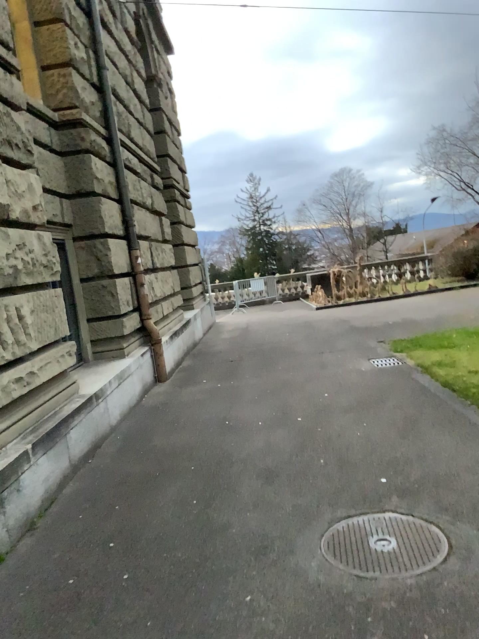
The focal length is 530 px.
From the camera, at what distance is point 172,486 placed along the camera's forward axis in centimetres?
380

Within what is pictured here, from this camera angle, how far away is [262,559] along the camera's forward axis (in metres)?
2.75

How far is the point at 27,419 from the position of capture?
12.7 feet

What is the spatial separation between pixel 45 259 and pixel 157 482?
2.11 metres

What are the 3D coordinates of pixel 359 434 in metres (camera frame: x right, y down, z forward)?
(1.02, 1.02, 4.47)

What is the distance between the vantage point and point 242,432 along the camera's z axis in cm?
492

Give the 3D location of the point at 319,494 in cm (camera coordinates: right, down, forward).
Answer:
(53, 118, 345)

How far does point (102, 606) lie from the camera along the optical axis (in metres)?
2.48

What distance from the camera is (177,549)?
2.94m

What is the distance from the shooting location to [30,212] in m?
4.38

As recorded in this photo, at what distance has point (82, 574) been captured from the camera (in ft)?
9.10

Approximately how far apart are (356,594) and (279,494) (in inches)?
46.0

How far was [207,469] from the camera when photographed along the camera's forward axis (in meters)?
4.07

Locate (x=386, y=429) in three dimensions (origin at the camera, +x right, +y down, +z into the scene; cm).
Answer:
(126, 99, 450)

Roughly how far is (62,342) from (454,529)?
11.3 ft

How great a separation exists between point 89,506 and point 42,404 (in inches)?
38.5
